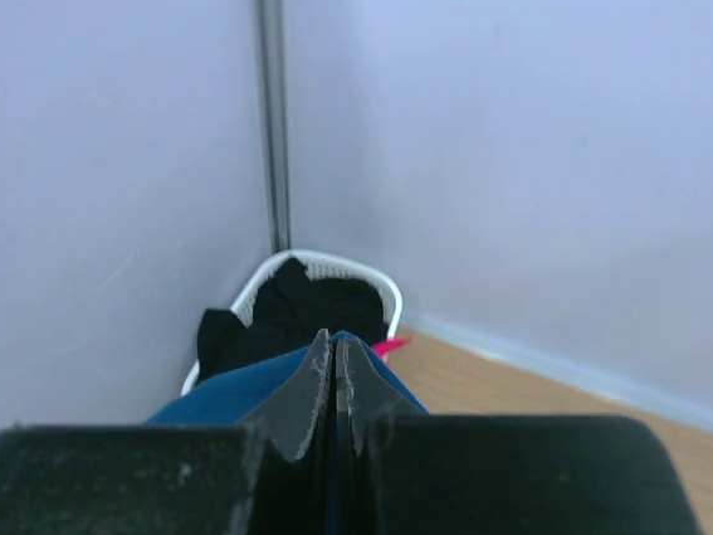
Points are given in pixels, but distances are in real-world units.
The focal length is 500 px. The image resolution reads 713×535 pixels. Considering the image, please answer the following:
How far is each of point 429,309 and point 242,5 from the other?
52.9 centimetres

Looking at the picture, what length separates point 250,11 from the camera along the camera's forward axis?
1.892 feet

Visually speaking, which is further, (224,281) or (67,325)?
(224,281)

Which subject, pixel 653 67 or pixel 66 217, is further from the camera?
pixel 653 67

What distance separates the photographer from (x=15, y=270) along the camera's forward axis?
1.268 ft

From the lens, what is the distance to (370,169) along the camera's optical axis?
0.702m

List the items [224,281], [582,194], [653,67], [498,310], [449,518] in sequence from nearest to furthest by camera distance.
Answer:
[449,518], [653,67], [582,194], [224,281], [498,310]

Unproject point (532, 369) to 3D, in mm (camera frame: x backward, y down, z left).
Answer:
(-804, 167, -287)

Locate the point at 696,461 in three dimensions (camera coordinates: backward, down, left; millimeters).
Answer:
(-710, 282, -494)

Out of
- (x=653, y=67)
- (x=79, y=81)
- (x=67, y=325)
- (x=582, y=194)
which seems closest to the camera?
(x=79, y=81)

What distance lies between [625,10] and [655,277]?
1.100 ft

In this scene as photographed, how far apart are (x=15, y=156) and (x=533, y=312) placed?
0.677m

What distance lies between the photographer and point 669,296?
0.654m

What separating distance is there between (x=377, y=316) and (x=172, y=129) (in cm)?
40.3

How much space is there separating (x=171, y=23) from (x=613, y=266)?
23.39 inches

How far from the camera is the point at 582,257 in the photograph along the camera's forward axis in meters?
0.665

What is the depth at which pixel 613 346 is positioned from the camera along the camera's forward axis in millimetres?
745

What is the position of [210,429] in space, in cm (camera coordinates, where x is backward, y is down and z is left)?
(-3.4, 1.1, 1.0)

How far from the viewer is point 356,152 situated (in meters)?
0.694

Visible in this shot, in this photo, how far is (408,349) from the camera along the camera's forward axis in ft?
2.664

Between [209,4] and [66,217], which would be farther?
[209,4]

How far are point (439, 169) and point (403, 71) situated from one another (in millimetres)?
135

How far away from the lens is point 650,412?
76.3 centimetres
